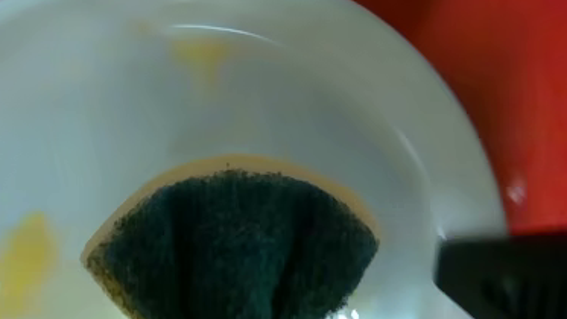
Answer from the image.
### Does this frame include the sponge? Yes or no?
Yes.

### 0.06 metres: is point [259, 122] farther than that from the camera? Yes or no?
Yes.

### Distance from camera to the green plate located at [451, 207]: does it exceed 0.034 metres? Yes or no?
No green plate in this image.

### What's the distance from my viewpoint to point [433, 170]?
0.168 metres.

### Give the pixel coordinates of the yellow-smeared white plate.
[53, 123]

